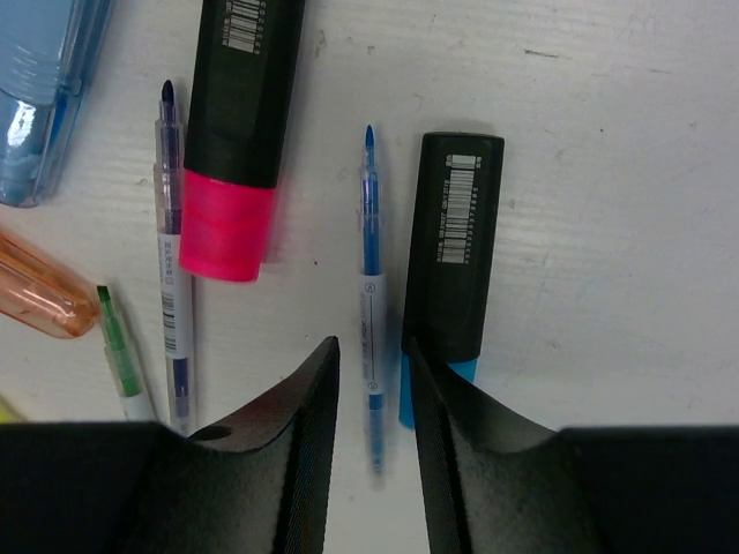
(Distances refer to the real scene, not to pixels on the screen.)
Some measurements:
[request] From point (x=236, y=431), how far is point (x=516, y=350)?
[reply] approximately 12.2 centimetres
[request] From point (x=495, y=84), how far is point (x=141, y=186)?
[reply] approximately 11.6 centimetres
[request] From point (x=262, y=533), how far is point (x=58, y=163)?
[reply] approximately 13.6 centimetres
[request] Check: point (x=516, y=350) nearer than 33 centimetres to camera?
[reply] yes
[request] Point (x=262, y=533) is less than 3 centimetres from camera, true?
[reply] no
